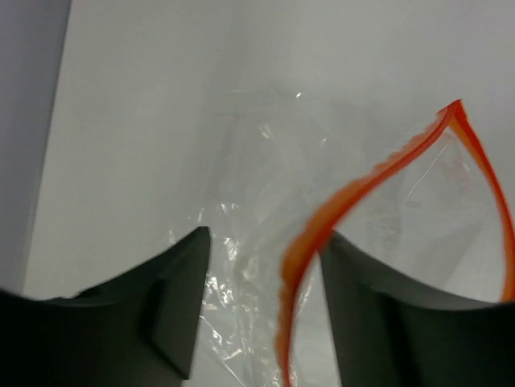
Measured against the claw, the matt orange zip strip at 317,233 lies right.
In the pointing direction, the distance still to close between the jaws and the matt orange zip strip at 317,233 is 75 mm.
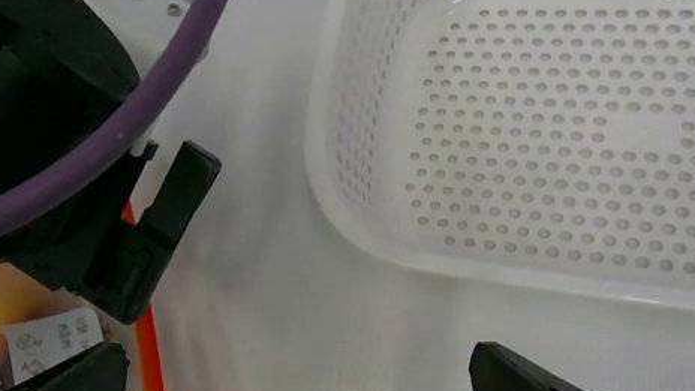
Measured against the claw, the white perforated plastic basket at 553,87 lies right.
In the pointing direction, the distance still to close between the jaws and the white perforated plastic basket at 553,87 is 241 mm.
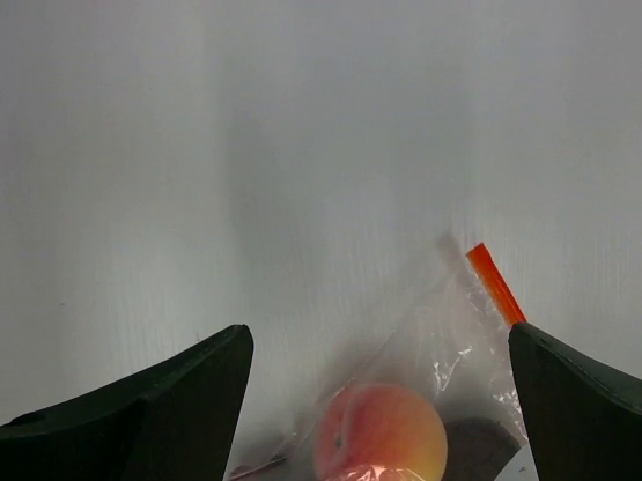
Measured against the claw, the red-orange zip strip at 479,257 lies right.
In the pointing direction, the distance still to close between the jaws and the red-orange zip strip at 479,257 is 121 mm.
